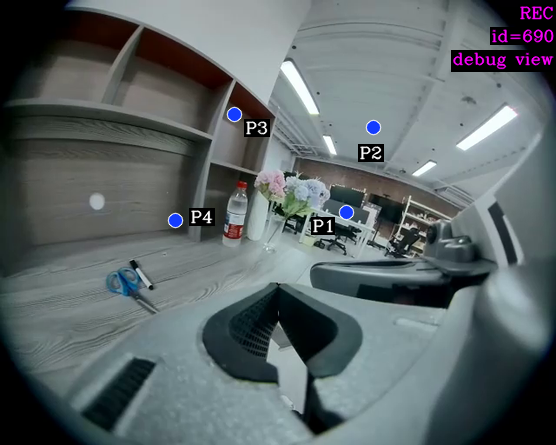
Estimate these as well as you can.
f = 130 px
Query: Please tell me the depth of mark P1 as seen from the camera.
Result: 218 cm
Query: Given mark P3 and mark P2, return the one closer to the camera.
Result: mark P3
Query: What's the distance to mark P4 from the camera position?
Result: 42 cm
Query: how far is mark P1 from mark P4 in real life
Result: 238 cm
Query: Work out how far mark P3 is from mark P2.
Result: 336 cm
